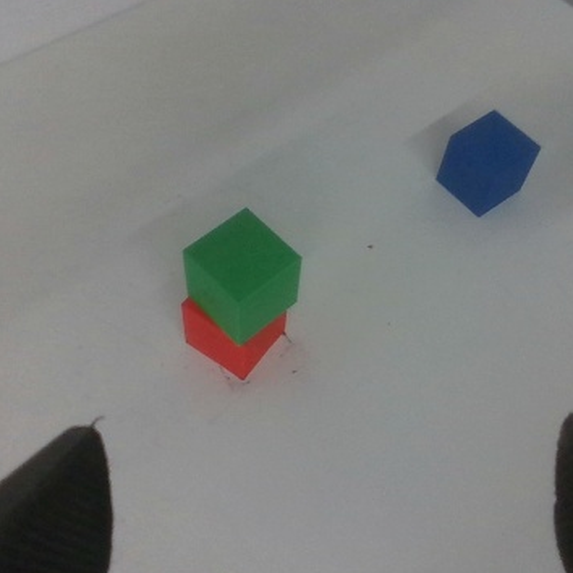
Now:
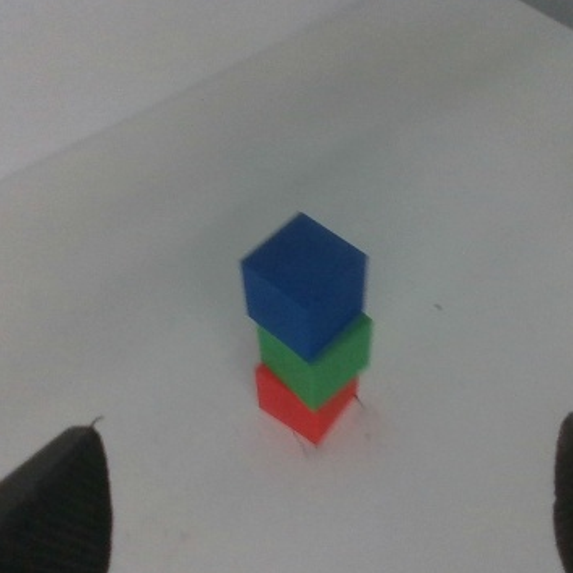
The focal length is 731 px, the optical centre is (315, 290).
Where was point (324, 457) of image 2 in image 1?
[250, 391]
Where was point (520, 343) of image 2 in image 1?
[446, 284]
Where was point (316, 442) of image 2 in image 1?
[242, 377]
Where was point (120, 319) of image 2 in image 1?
[42, 249]
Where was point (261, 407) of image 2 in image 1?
[187, 341]
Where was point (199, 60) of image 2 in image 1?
out of view
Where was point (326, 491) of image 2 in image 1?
[250, 424]
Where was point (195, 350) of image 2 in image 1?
[120, 282]
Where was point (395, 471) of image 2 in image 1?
[320, 406]
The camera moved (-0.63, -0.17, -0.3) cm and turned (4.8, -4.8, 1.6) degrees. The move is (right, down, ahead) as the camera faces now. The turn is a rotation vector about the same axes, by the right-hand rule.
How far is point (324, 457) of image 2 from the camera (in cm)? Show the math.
In image 1: (250, 391)
Lens distortion: small
With the camera's turn undone = (250, 391) rotated by (-4.8, 4.8, -1.6) degrees = (315, 455)
Disparity in x = 315 - 324 = -9 px, too small to triangulate
Depth ~ 48.3 cm
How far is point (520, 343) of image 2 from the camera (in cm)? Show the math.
In image 1: (446, 284)
Lens distortion: small
With the camera's turn undone = (446, 284) rotated by (-4.8, 4.8, -1.6) degrees = (511, 341)
Disparity in x = 511 - 520 = -9 px, too small to triangulate
Depth ~ 53.0 cm
